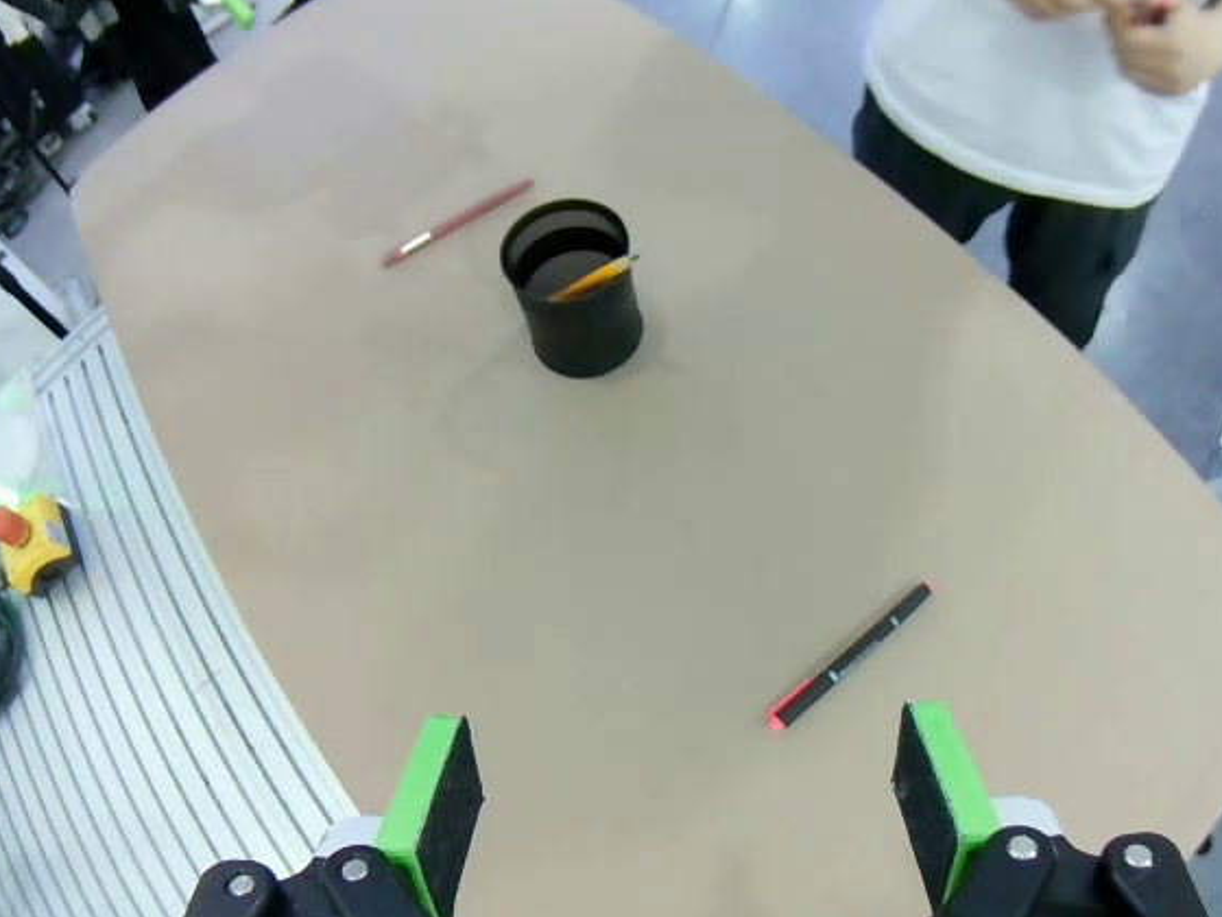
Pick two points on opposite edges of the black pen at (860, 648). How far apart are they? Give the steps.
Actual span: about 13.2 cm
Opposite edges: (770, 725), (931, 590)
Apparent span = sqrt((931 - 770)^2 + (725 - 590)^2) = 210 px
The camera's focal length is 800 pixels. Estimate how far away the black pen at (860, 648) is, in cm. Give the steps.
Depth = focal length * actual span / apparent span = 800 * 13.2 / 210 = 50.3 cm
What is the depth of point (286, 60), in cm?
72.2
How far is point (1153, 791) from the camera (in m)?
0.44
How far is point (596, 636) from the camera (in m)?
0.49
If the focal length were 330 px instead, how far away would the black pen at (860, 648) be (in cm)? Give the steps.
Depth = focal length * actual span / apparent span = 330 * 13.2 / 210 = 20.7 cm
